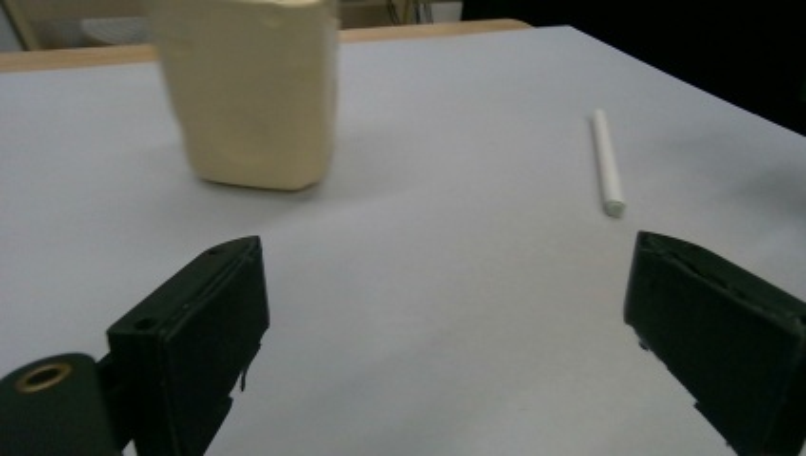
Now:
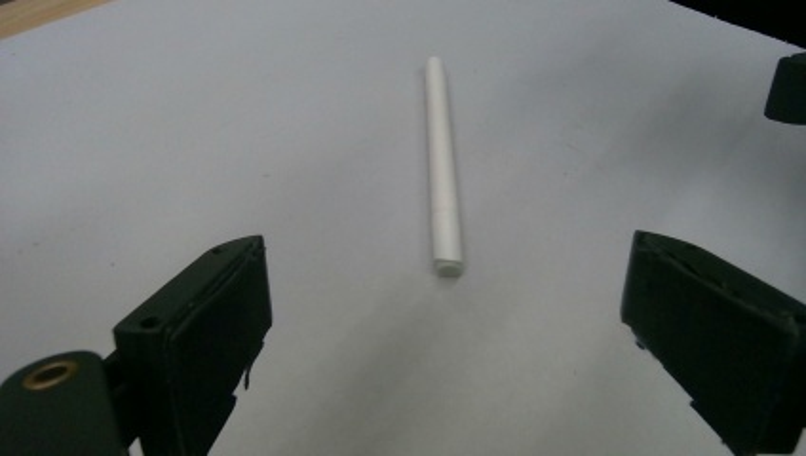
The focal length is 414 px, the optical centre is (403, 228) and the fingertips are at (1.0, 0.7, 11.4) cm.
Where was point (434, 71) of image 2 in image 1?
[600, 117]
